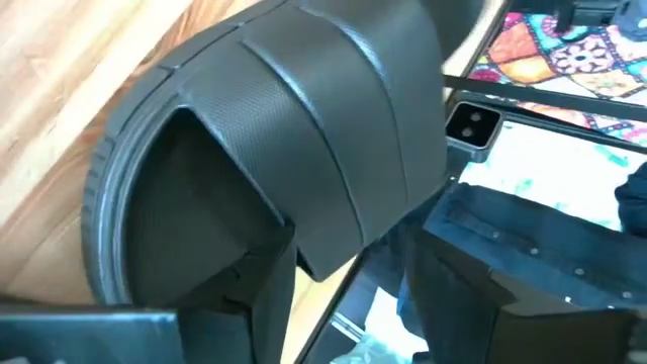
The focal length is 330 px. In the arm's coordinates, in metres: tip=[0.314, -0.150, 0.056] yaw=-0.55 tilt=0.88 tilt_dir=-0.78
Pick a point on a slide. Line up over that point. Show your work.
Slide: at (293, 173)
Where the gripper would land: (316, 221)
Offset right in the picture ~ -0.004 m
Offset up in the picture ~ 0.021 m
Picture right, in the arm's axes = (cos(yaw), sin(yaw)) = (cos(-0.55), sin(-0.55)) = (0.853, -0.523)
Picture up, in the arm's axes = (-sin(yaw), cos(yaw)) = (0.523, 0.853)
Move = offset right * picture right + offset up * picture up = -0.004 * (0.853, -0.523) + 0.021 * (0.523, 0.853) = (0.008, 0.020) m
Goal = tip + move = (0.314, -0.150) + (0.008, 0.020) = (0.322, -0.130) m
Length of the move = sqrt(0.008**2 + 0.020**2) = 0.022 m
Already lined up (within 0.02 m)? 0.022 >= 0.02, so no
